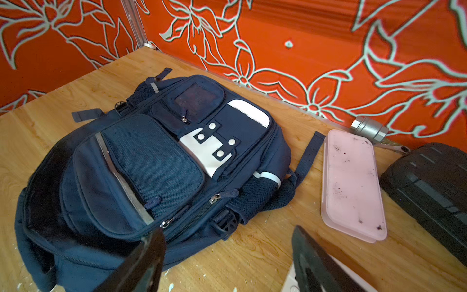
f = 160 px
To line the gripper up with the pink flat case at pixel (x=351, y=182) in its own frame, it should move 22.8 centimetres right and 11.0 centimetres down.
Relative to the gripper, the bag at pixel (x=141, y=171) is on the left.
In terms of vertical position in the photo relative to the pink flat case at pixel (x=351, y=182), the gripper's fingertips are further down.
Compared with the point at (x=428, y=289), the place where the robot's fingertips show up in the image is higher.
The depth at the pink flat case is 29.8 centimetres.
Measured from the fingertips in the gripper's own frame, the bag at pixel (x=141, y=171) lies 14.5 centimetres left, 8.3 centimetres down and 16.7 centimetres forward.
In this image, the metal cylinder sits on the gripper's right.
